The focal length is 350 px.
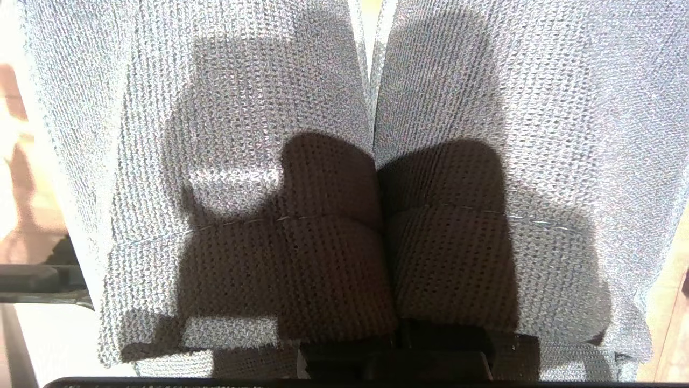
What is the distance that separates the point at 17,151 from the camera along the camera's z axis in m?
0.501

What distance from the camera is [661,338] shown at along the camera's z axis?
21.29 inches

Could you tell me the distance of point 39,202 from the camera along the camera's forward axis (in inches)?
20.17

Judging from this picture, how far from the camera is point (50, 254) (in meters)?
0.529

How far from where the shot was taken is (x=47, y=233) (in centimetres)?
52.1

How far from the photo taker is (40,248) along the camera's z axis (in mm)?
525
